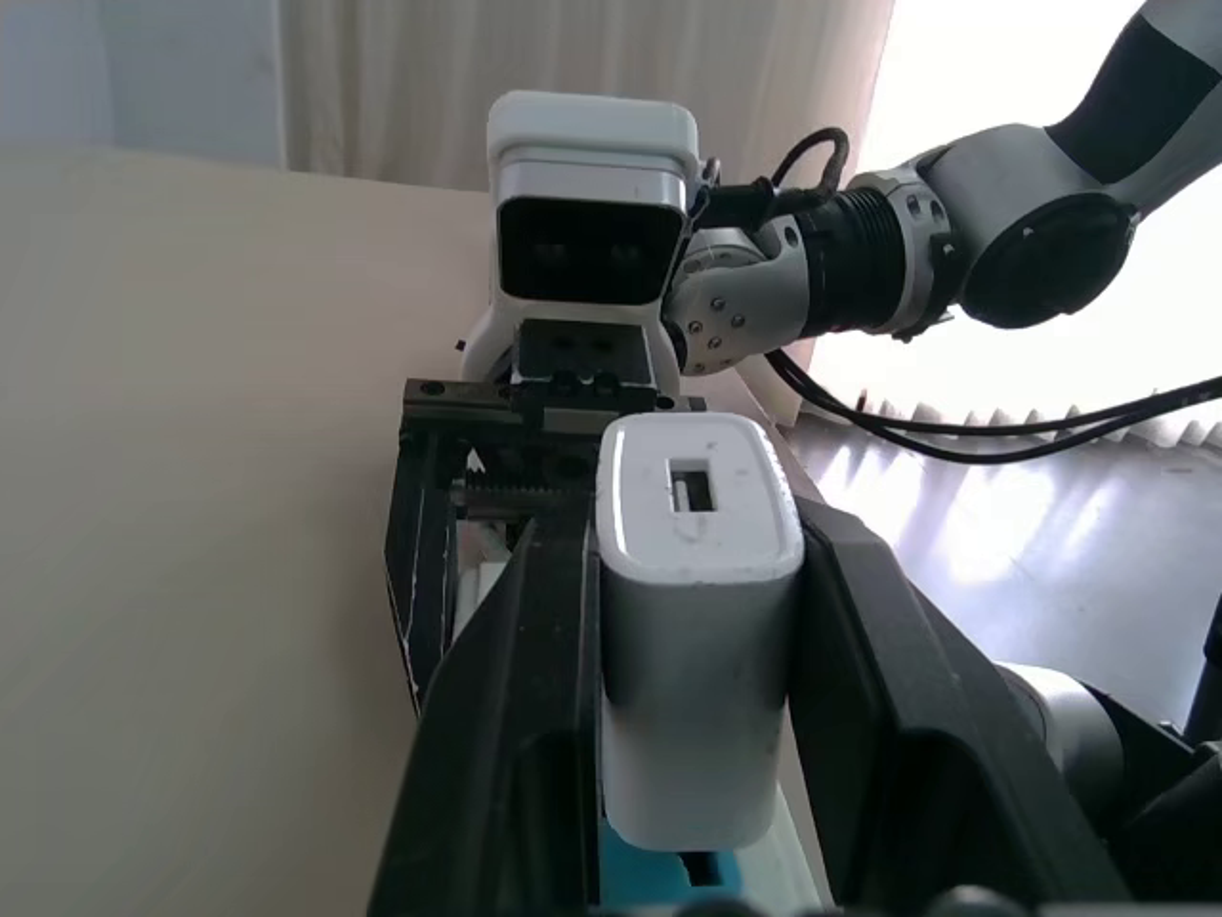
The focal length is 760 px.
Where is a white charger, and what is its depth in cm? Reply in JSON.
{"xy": [695, 629], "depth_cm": 8.0}
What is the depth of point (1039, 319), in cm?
28.9
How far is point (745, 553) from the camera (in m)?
0.079
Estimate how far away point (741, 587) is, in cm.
7.7
